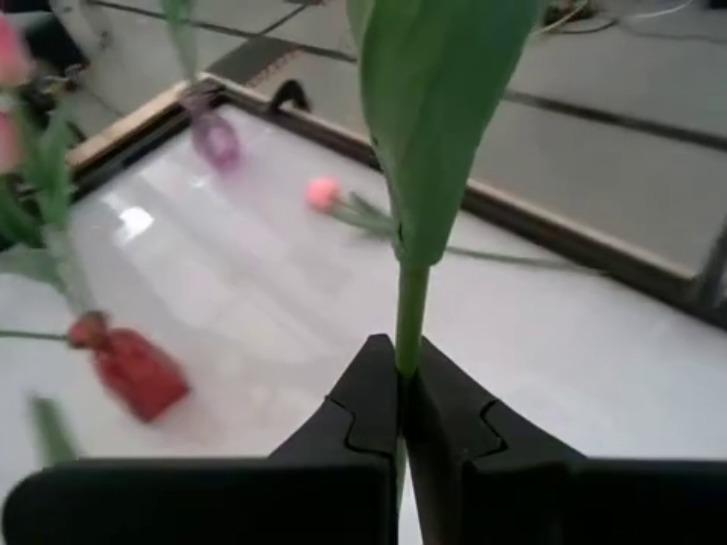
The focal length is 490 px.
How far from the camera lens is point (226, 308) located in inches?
20.61

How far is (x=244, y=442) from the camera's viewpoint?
1.366ft

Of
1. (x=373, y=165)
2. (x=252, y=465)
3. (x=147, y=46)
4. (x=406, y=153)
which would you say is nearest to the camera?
(x=252, y=465)

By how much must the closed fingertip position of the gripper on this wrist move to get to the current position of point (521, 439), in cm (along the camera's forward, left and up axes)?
(-4.7, -1.2, -0.2)

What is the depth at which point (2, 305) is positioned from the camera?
24.28 inches

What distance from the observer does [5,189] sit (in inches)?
9.55

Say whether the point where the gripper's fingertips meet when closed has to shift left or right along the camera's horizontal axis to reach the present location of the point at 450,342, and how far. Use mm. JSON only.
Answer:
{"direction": "right", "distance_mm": 69}

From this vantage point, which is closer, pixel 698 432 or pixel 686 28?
pixel 698 432

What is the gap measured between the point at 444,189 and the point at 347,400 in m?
0.037

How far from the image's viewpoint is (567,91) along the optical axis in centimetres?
210.3

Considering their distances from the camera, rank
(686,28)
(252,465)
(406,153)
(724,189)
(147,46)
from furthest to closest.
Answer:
1. (147,46)
2. (686,28)
3. (724,189)
4. (406,153)
5. (252,465)

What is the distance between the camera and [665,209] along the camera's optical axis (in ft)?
5.126

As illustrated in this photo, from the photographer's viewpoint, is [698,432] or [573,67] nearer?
[698,432]

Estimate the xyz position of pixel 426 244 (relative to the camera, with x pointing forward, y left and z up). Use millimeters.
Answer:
(87, -11, 5)

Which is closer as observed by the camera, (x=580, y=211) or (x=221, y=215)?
(x=221, y=215)

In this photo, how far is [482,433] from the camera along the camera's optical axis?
0.208 ft

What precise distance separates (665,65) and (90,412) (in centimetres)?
240.5

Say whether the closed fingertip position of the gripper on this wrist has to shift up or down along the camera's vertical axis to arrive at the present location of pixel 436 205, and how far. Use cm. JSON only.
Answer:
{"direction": "up", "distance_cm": 3.0}

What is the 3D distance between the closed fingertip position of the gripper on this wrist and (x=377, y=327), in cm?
35.5

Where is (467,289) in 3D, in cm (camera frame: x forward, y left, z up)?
(46.7, -9.8, -1.6)

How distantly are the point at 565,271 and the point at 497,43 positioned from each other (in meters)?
0.424

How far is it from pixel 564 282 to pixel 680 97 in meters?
1.907

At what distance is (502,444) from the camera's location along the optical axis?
2.39 inches

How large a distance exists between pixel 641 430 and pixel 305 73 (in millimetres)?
2853

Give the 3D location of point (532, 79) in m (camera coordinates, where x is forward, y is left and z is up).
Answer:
(2.231, -0.765, 0.876)

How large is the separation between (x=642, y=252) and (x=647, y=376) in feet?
0.382

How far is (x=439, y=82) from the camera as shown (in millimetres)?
70
